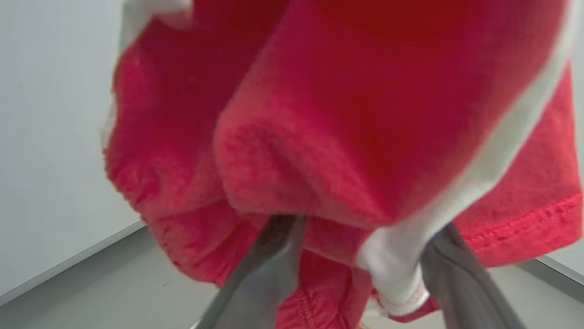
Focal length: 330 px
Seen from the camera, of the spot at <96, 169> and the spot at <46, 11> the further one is the spot at <96, 169>.
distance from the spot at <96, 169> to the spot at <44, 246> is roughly 13.9 cm
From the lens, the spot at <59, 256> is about 56.6 cm away.
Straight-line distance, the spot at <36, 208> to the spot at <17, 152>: 9.0 cm.
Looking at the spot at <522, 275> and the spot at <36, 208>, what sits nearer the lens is the spot at <36, 208>.
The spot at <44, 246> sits 54.2 cm from the camera.
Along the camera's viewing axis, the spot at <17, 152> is 46.0 cm out.
